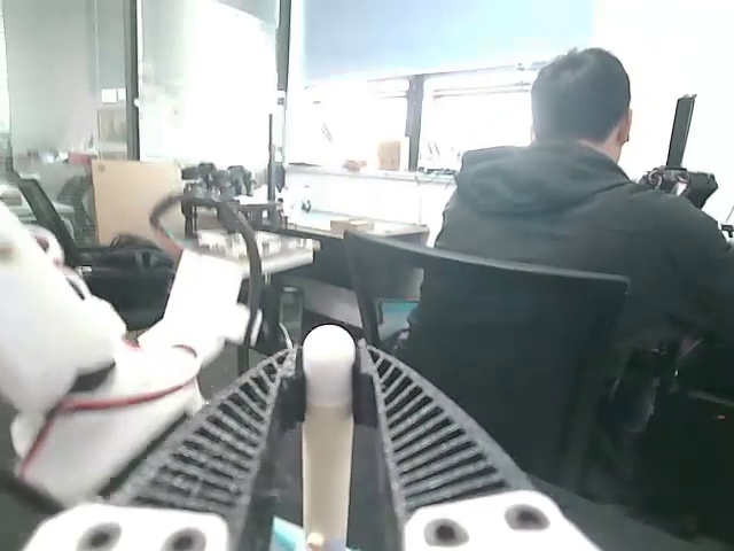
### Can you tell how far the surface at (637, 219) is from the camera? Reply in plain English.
I'd say 2.2 ft.

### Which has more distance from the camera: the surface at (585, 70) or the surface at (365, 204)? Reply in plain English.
the surface at (365, 204)

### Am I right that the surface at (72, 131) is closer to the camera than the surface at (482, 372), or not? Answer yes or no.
no

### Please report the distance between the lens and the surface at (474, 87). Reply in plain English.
Close to 8.1 ft.

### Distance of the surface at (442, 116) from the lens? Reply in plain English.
About 8.6 ft.

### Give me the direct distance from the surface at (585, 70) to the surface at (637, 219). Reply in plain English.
Estimated: 0.9 ft.

